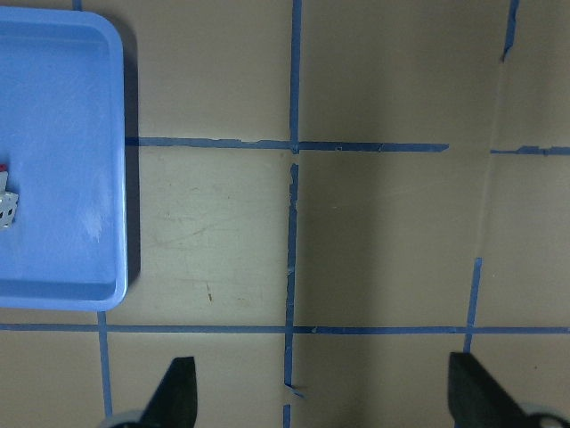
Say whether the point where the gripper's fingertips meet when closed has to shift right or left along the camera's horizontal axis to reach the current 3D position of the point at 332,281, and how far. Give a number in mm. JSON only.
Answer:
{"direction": "right", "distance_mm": 45}

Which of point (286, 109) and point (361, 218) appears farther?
point (361, 218)

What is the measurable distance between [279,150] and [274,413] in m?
0.357

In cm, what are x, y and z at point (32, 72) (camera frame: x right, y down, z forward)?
(-28.4, -15.9, 45.9)

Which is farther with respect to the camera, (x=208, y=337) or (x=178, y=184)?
(x=208, y=337)

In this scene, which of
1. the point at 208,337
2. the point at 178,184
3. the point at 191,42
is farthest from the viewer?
the point at 208,337

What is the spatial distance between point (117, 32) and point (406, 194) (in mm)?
370

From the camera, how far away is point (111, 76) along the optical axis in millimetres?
438

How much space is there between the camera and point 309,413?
0.568 metres

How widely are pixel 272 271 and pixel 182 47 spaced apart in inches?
11.12

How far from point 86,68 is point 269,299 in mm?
344

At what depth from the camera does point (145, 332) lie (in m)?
0.534

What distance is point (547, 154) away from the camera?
501mm

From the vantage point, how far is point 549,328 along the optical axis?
1.817 feet

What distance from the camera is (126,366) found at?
544mm

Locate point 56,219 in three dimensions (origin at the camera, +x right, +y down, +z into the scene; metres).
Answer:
(-0.277, 0.005, 0.495)

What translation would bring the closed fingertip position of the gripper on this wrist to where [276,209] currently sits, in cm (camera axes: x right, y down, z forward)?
(-2.6, -6.6, 34.3)

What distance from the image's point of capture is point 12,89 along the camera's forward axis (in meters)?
0.462

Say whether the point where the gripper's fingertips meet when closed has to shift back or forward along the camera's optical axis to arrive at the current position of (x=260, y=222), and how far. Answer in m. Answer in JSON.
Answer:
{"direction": "forward", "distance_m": 0.346}

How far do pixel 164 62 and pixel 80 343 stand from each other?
368 mm

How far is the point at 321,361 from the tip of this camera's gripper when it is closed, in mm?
416

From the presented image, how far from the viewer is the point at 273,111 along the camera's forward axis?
0.478 metres

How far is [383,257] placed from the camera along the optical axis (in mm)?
522

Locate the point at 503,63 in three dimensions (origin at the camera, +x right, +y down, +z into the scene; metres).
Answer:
(0.249, -0.175, 0.475)

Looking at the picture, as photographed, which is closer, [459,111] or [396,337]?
[459,111]

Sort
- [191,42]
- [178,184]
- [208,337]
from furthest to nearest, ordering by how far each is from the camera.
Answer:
[208,337] > [178,184] > [191,42]

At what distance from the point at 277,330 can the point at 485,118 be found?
36.6 cm
